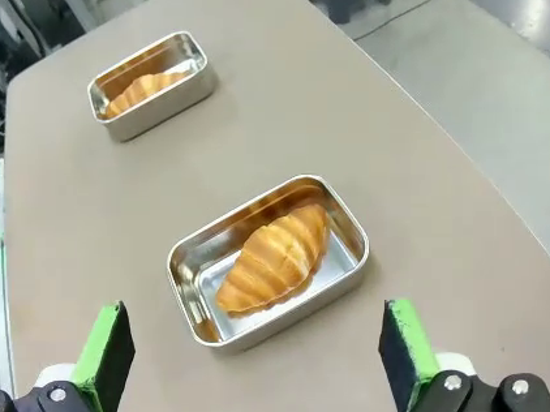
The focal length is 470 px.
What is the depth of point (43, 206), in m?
0.677
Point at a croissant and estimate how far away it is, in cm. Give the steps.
Position in the image: (273, 258)
Edge pixels: (216, 295), (330, 231)
Apparent size = √((330 - 216)² + (295 - 231)²) = 131 px
Real size ≈ 13.6 cm
Depth = focal length · real size / apparent size = 470 · 13.6 / 131 = 48.8 cm
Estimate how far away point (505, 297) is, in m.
0.380
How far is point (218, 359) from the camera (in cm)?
44.9
